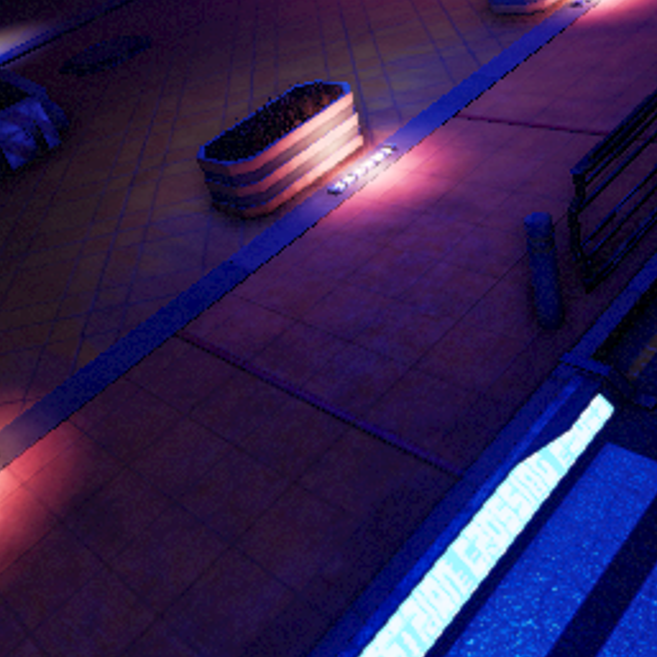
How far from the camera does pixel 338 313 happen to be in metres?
8.15

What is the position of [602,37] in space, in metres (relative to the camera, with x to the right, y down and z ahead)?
(3.85, -4.23, 11.81)

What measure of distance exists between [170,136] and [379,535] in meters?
8.56

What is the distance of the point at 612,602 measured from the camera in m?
5.60

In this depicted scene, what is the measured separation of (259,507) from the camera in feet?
21.3

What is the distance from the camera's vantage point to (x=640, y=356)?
23.4ft

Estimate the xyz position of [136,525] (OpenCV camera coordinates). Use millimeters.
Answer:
(-1553, 1520, 6588)

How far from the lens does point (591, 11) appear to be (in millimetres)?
12650

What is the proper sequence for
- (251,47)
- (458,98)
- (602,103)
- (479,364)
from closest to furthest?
(479,364), (602,103), (458,98), (251,47)

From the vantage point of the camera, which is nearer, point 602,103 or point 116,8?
point 602,103

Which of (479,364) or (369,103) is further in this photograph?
(369,103)

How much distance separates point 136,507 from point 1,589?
46.5 inches

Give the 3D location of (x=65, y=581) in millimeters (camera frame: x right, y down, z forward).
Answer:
(-2032, 1884, 6307)

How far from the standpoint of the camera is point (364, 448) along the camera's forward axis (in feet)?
22.1

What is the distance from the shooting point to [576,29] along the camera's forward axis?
1225 cm

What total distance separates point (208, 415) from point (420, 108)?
6.00 meters

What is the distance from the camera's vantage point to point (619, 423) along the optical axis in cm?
666

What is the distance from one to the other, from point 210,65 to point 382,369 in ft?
32.1

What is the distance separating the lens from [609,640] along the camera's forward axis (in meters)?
5.42

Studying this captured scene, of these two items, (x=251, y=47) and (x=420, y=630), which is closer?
(x=420, y=630)

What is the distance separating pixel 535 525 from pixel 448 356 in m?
1.70

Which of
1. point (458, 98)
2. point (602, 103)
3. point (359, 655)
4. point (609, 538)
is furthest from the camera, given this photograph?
point (458, 98)

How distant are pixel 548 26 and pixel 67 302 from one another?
835 centimetres
